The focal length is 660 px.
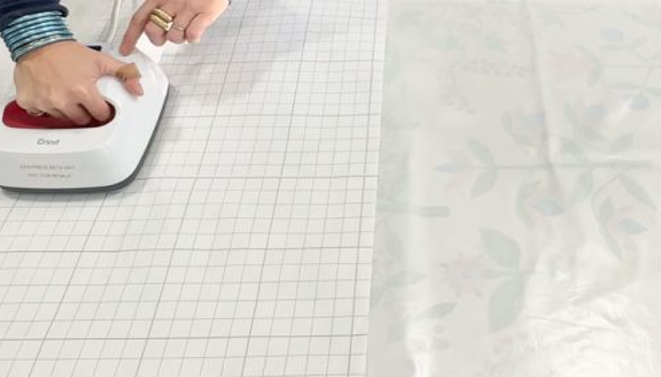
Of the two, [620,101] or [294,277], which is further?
[620,101]

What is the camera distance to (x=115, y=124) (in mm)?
714

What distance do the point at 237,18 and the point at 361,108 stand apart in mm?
268

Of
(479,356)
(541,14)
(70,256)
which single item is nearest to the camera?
(479,356)

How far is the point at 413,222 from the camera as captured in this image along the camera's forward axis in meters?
0.67

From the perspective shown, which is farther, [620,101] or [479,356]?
[620,101]

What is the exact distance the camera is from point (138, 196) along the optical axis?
737 mm

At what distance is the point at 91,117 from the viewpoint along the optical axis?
731mm

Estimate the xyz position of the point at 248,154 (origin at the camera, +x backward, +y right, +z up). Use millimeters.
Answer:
(-760, -88, 39)

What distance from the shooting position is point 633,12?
2.81 feet

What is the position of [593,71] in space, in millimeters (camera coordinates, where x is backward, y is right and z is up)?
(-795, 339, 150)

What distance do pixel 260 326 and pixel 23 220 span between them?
29 centimetres

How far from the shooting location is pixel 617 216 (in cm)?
65

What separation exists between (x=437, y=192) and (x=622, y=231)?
0.64 ft

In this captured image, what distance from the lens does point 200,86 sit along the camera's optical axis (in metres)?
0.85

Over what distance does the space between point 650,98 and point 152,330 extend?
609 mm

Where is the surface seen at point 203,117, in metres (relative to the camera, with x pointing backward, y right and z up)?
(-0.81, -0.15, 0.09)

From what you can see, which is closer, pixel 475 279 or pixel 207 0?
pixel 475 279

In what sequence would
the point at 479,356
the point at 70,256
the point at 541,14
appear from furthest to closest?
the point at 541,14
the point at 70,256
the point at 479,356

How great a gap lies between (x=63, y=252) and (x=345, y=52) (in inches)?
16.0

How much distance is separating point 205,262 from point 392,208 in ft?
0.62

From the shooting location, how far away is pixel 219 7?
0.82 m

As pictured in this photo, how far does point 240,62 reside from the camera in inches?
34.5
